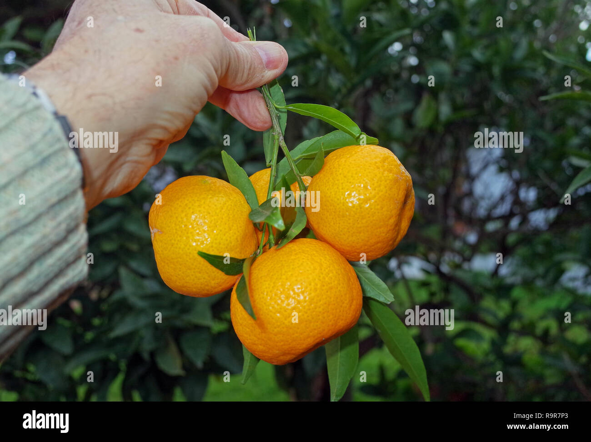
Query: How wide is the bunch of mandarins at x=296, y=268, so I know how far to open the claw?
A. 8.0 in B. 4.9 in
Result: B
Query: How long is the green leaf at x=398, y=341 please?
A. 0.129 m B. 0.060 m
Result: B
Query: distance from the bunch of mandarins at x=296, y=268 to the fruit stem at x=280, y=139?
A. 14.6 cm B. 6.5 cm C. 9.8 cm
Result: B
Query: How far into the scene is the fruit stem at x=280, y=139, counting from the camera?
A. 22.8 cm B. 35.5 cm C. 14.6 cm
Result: B
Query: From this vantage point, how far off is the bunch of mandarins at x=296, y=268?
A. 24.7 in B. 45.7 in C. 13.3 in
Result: C
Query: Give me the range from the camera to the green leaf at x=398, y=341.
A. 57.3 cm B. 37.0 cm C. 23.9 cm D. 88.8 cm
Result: B
